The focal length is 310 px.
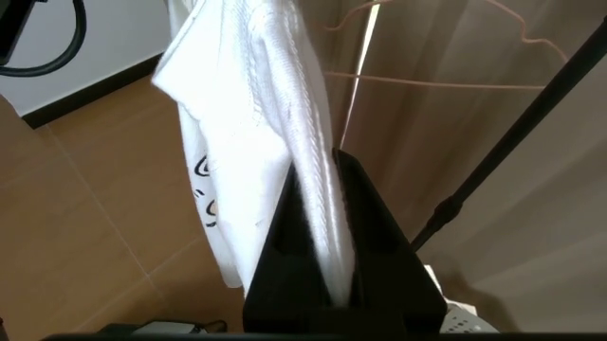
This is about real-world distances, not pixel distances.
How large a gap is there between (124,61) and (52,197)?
869 mm

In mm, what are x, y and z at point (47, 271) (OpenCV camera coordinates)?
(-1012, 388, 1184)

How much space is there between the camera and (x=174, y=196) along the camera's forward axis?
1441 millimetres

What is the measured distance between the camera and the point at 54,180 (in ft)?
4.667

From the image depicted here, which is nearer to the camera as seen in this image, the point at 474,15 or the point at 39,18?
the point at 474,15

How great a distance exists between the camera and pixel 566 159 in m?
0.623

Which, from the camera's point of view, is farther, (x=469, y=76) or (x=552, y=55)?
(x=469, y=76)

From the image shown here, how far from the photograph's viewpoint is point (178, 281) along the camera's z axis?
122.5 centimetres

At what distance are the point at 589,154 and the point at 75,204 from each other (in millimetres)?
1787

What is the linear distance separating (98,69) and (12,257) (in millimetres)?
1034

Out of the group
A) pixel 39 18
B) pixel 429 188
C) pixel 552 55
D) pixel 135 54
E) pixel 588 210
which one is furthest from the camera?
pixel 135 54

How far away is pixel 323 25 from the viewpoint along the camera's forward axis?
88.3 cm

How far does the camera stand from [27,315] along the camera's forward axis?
1.090 m

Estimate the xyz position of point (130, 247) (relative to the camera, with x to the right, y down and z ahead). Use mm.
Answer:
(-733, 316, 1279)

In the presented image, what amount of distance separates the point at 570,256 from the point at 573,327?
0.284 m

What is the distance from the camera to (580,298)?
2.670 ft

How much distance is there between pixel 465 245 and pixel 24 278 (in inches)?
64.89

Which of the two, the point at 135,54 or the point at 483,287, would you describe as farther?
the point at 135,54

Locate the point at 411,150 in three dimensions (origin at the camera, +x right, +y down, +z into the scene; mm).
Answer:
(335, -72, 940)

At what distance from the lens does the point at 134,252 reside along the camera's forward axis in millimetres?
1271

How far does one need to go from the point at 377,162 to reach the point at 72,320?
49.67 inches

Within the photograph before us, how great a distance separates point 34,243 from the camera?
124.1cm

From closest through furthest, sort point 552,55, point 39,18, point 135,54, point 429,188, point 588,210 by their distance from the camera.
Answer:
1. point 552,55
2. point 588,210
3. point 429,188
4. point 39,18
5. point 135,54
